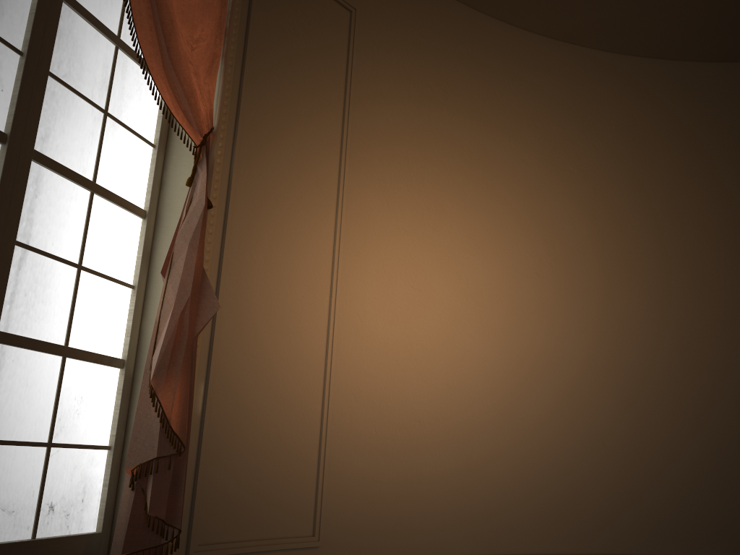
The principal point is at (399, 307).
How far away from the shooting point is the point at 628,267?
4206mm

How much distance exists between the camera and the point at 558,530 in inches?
145

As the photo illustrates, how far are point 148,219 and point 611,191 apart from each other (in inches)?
118

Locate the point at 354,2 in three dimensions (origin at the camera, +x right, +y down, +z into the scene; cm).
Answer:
(-25, -169, 355)

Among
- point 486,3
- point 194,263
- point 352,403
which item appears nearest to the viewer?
point 194,263

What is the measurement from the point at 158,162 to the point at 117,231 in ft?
1.29

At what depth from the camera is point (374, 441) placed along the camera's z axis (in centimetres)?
320

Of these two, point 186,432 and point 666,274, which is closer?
point 186,432

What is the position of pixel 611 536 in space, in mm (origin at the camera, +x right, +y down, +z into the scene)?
(1243, 1349, 3768)

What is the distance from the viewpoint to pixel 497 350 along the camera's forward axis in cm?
377

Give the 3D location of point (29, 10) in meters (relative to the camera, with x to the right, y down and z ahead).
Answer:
(-1.25, -1.00, 2.16)

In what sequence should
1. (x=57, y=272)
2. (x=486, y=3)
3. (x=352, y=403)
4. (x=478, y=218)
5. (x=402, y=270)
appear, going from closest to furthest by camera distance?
(x=57, y=272), (x=352, y=403), (x=402, y=270), (x=478, y=218), (x=486, y=3)

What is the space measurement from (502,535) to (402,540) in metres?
0.65

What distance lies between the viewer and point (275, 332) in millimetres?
2857

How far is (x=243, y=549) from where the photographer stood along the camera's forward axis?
256 centimetres

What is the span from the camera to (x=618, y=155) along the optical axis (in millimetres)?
4387

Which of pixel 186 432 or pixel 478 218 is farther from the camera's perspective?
pixel 478 218

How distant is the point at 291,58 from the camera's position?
3133mm

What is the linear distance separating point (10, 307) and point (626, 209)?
3632 millimetres

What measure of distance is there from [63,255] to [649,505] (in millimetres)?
3418

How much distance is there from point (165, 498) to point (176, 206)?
1174mm

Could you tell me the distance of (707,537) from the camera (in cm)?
385

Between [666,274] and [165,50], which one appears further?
[666,274]
